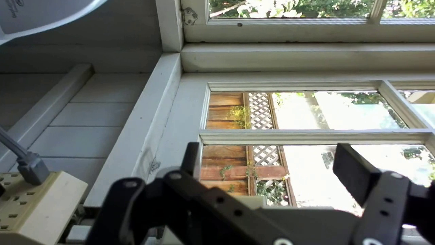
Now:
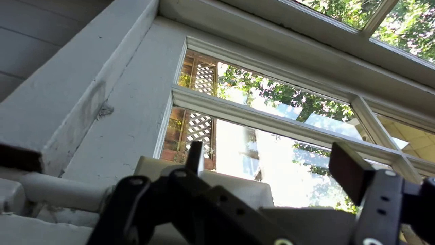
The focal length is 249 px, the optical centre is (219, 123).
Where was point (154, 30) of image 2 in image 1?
[182, 87]
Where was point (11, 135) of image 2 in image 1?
[102, 201]
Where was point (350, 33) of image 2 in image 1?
[357, 25]
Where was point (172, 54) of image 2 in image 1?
[197, 103]
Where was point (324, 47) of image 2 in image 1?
[334, 47]
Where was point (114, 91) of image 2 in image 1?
[159, 149]
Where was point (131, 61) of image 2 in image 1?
[168, 121]
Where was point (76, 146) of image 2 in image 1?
hidden
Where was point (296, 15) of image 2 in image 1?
[297, 29]
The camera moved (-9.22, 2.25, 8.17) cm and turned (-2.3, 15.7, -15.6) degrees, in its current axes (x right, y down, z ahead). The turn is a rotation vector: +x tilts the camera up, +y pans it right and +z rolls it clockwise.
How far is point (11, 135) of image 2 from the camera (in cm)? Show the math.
In image 1: (102, 201)
Lens distortion: small
Without the rotation = (102, 201) rotated by (2.3, -15.7, 15.6) degrees = (-14, 154)
Disparity in x = -14 - 11 = -25 px
Pixels from centre = -14 - 219 = -233 px
Depth = (focal length × move right - pixels from centre × move ahead) / disparity = (249 × (-9.22) - (-233) × 8.17) / (-25) = (-2295.78 - (-1903.61)) / (-25) = -392.17 / (-25) = 15.7 cm
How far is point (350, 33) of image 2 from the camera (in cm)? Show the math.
In image 1: (357, 25)
Lens distortion: small
Without the rotation = (357, 25) rotated by (2.3, -15.7, 15.6) degrees = (299, 53)
Disparity in x = 299 - 350 = -51 px
Pixels from centre = 299 - 219 = 80 px
Depth = (focal length × move right - pixels from centre × move ahead) / disparity = (249 × (-9.22) - 80 × 8.17) / (-51) = (-2295.78 - 653.6) / (-51) = -2949.38 / (-51) = 57.8 cm
